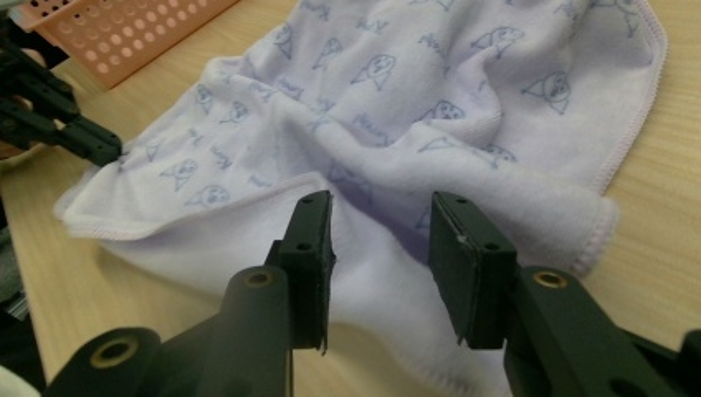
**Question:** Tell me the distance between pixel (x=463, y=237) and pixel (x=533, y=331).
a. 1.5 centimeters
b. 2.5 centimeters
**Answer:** b. 2.5 centimeters

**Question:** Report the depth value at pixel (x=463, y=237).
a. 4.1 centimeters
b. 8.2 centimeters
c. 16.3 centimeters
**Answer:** b. 8.2 centimeters

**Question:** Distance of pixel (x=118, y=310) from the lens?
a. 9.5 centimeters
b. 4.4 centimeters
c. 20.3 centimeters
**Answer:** c. 20.3 centimeters

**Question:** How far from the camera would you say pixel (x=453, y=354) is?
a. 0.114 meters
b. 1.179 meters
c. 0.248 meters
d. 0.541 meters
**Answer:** a. 0.114 meters

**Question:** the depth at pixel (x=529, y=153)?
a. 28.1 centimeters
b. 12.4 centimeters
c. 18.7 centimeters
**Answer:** c. 18.7 centimeters

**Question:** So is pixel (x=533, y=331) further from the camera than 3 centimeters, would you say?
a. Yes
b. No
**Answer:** a. Yes

